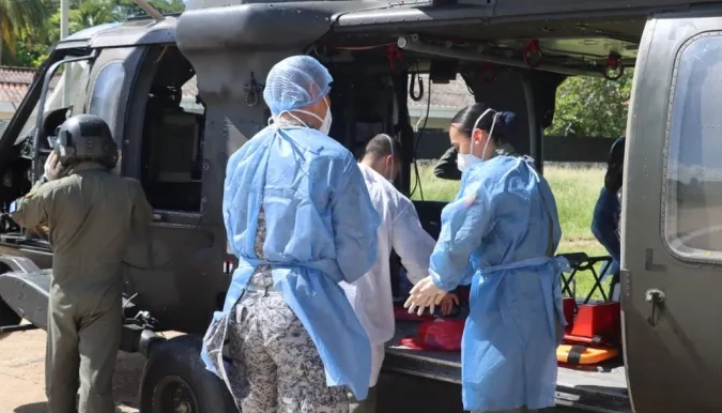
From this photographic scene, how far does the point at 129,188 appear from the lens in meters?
5.25

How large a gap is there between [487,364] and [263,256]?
3.69ft

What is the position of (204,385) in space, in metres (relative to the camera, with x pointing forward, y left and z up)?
(5.07, 0.80, -0.92)

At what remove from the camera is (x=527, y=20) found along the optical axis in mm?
4353

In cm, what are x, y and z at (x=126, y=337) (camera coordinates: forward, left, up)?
(568, 134, -75)

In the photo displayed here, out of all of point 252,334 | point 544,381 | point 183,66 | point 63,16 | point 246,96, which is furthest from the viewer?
point 63,16

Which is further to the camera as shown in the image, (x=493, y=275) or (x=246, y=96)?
(x=246, y=96)

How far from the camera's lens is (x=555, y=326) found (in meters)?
4.16

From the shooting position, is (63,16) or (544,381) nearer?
(544,381)

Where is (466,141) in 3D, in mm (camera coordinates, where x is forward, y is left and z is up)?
(4330, -465, 284)

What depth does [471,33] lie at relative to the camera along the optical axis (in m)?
5.01

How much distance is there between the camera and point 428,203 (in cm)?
743

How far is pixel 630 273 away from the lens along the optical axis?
3.93 metres

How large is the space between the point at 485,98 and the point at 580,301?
1.61 m

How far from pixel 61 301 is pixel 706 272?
3199mm

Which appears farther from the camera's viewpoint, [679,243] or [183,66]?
[183,66]

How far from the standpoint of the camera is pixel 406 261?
16.0 ft

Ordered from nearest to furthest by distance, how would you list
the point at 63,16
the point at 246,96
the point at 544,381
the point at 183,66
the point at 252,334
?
the point at 252,334 < the point at 544,381 < the point at 246,96 < the point at 183,66 < the point at 63,16

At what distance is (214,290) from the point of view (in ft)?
17.8

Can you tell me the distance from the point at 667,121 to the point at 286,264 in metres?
1.62

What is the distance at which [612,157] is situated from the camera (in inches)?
246

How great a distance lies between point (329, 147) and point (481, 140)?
3.36ft

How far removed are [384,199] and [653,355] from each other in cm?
157
